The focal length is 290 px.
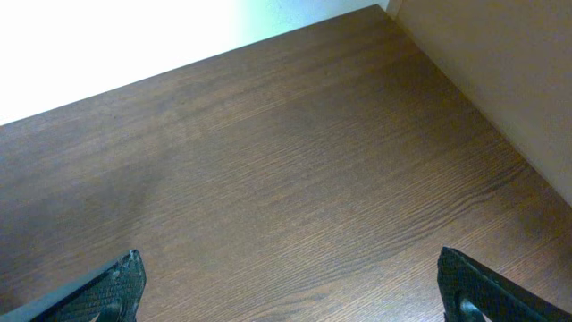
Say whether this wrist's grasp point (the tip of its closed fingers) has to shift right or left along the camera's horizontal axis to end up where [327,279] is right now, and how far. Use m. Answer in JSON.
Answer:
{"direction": "right", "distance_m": 0.054}

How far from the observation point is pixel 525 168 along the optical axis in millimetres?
429

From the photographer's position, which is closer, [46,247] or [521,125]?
[46,247]

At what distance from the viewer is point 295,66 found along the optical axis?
0.506 meters

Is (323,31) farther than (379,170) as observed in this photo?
Yes

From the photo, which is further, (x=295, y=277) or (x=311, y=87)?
(x=311, y=87)

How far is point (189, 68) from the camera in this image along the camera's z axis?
0.496m

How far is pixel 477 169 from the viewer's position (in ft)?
1.396

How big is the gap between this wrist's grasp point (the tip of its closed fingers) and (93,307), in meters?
0.053

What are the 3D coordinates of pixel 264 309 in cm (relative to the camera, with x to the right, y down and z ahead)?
(-2.2, 17.3, 33.5)

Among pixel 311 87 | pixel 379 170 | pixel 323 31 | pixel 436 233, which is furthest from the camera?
pixel 323 31

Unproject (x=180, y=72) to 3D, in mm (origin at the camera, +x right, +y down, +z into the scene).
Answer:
(-174, -150, 492)

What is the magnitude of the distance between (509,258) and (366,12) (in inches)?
19.08

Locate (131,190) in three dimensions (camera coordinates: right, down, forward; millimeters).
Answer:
(-207, 42, 395)

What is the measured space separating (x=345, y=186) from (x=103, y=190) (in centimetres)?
33.4

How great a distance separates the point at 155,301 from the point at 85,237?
0.126 m

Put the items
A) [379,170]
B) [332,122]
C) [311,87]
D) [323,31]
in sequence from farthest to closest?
[323,31], [311,87], [332,122], [379,170]

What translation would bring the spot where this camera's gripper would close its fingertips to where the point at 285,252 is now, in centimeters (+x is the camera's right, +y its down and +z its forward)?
(0.3, 8.1, 27.0)

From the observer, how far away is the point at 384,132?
0.450 meters

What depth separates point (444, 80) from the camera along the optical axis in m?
0.503

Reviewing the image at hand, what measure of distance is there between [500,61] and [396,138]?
191mm

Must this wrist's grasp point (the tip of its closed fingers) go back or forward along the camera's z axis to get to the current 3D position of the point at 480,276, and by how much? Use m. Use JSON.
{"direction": "back", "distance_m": 0.023}

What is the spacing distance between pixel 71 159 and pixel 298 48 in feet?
1.326

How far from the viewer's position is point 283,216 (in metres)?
0.385

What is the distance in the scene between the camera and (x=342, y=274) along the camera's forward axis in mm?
355

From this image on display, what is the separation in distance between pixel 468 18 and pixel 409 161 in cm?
25.1

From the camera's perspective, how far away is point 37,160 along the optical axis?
41.0cm
